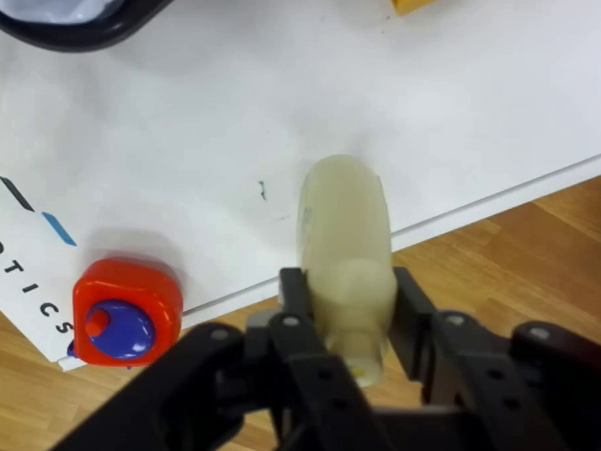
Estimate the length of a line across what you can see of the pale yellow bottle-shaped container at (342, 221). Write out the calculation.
True size ~ 2.7 cm
Edge pixels: (306, 276), (391, 266)
Size in the image = sqrt((391 - 306)**2 + (276 - 266)**2) = 86 px
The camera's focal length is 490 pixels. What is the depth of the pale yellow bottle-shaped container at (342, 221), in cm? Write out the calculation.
Distance = focal length * true size / size in the image = 490 * 2.7 / 86 = 15.4 cm
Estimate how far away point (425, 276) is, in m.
0.39
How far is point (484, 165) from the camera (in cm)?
22.4
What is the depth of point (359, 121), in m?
0.22
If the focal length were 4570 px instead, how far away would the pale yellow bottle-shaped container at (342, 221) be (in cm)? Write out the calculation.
Distance = focal length * true size / size in the image = 4570 * 2.7 / 86 = 143.5 cm
